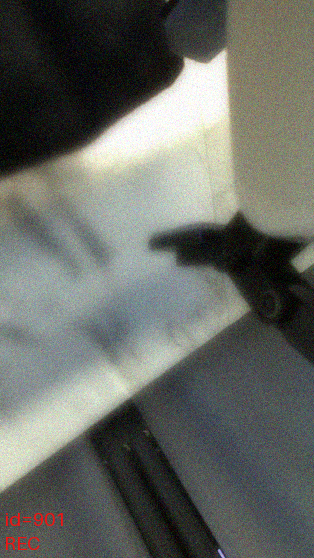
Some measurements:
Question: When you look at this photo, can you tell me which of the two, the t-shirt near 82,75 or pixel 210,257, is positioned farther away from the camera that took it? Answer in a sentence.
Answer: The more distant is the t-shirt near 82,75.

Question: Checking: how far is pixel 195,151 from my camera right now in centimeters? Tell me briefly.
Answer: About 21.7cm.

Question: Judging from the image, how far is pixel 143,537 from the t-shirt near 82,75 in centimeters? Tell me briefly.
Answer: approx 31.4cm

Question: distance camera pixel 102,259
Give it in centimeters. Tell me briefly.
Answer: Roughly 21.8cm from the viewpoint.

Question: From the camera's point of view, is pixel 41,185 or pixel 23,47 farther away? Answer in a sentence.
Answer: Pixel 41,185 is more distant.

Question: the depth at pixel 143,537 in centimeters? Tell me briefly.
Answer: 25.2cm from the camera.

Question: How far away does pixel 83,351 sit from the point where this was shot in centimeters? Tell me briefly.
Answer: Maybe 25.0cm.

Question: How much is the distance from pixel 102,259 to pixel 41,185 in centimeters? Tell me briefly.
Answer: 6.4cm

